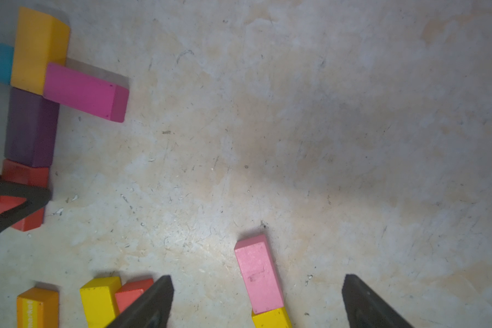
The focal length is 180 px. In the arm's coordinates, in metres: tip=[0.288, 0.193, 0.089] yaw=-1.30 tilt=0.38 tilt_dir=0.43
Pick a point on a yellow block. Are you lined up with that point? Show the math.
Yellow block: at (42, 33)
Where the gripper would land: (266, 222)
Error right in the picture: about -0.174 m
Error up in the picture: about 0.144 m
Picture right, in the arm's axes = (cos(yaw), sin(yaw)) = (cos(-1.30), sin(-1.30)) = (0.267, -0.964)
Picture up, in the arm's axes = (-sin(yaw), cos(yaw)) = (0.964, 0.267)
Move = error right * picture right + error up * picture up = -0.174 * (0.267, -0.964) + 0.144 * (0.964, 0.267) = (0.092, 0.206) m
Goal = tip + move = (0.288, 0.193) + (0.092, 0.206) = (0.380, 0.399) m
Length of the move = sqrt(0.092^2 + 0.206^2) = 0.226 m
Lined up (within 0.02 m)? 0.226 >= 0.02, so no
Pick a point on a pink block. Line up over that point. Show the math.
Pink block: at (71, 88)
Where the gripper would land: (266, 222)
Error right in the picture: about -0.157 m
Error up in the picture: about 0.106 m
Picture right, in the arm's axes = (cos(yaw), sin(yaw)) = (cos(-1.30), sin(-1.30)) = (0.267, -0.964)
Picture up, in the arm's axes = (-sin(yaw), cos(yaw)) = (0.964, 0.267)
Move = error right * picture right + error up * picture up = -0.157 * (0.267, -0.964) + 0.106 * (0.964, 0.267) = (0.060, 0.180) m
Goal = tip + move = (0.288, 0.193) + (0.060, 0.180) = (0.348, 0.373) m
Length of the move = sqrt(0.060^2 + 0.180^2) = 0.190 m
Already lined up (within 0.02 m)? 0.190 >= 0.02, so no
